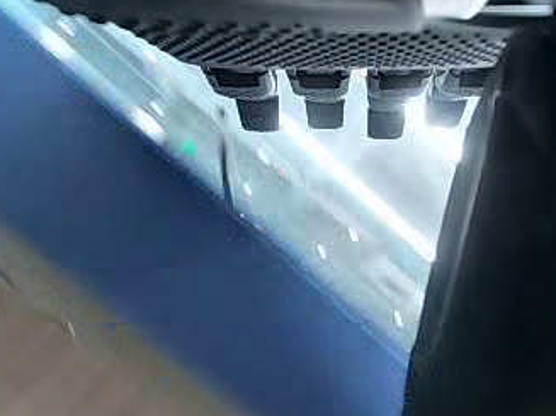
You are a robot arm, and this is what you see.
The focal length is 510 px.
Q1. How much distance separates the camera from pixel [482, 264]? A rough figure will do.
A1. Roughly 5 cm from the viewpoint.

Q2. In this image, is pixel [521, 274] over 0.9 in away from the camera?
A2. yep

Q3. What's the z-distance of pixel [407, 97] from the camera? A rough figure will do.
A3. Pixel [407, 97] sits about 13 cm away.

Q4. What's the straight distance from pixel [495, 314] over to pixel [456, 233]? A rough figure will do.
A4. Looks like 1 cm.

